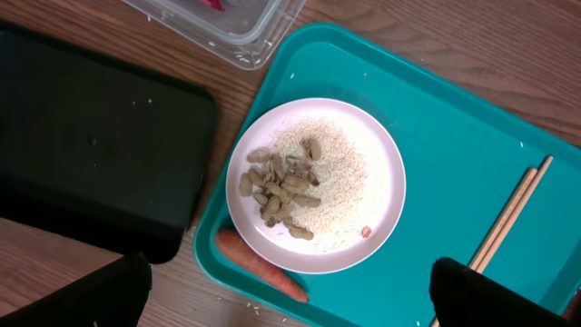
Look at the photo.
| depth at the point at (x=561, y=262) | 0.34 m |
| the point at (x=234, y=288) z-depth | 0.33 m |
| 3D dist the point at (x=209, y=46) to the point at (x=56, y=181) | 0.23 m |
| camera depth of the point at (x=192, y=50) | 0.31 m |
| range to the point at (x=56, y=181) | 0.33 m |
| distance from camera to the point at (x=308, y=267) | 0.33 m |
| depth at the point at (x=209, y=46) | 0.31 m |
